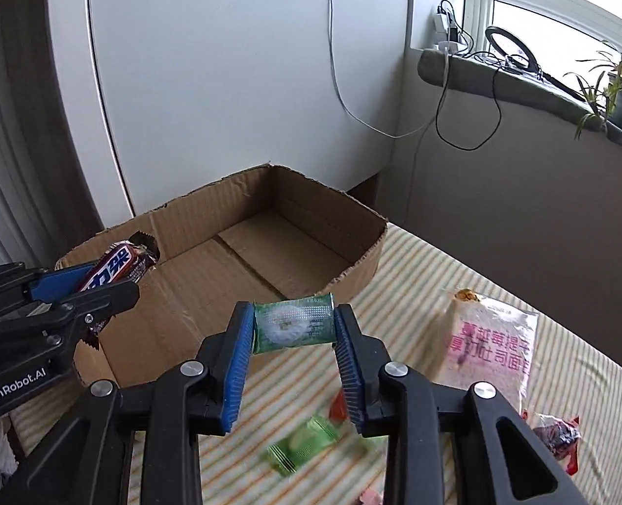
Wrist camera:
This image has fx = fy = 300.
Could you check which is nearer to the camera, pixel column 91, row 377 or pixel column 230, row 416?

For pixel column 91, row 377 versus pixel column 230, row 416, closer to the camera is pixel column 230, row 416.

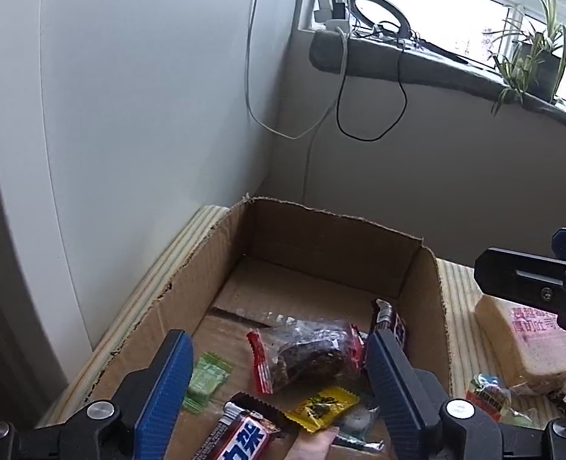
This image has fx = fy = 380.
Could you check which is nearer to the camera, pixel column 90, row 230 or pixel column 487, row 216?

For pixel column 90, row 230 versus pixel column 487, row 216, closer to the camera is pixel column 90, row 230.

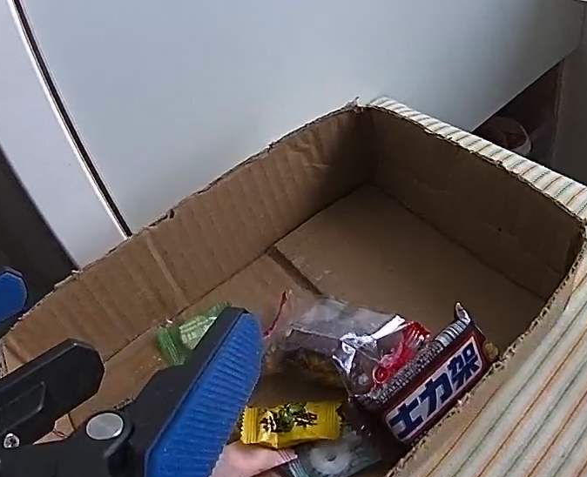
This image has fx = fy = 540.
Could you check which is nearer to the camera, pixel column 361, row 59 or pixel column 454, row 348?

For pixel column 361, row 59 versus pixel column 454, row 348, closer to the camera is pixel column 454, row 348.

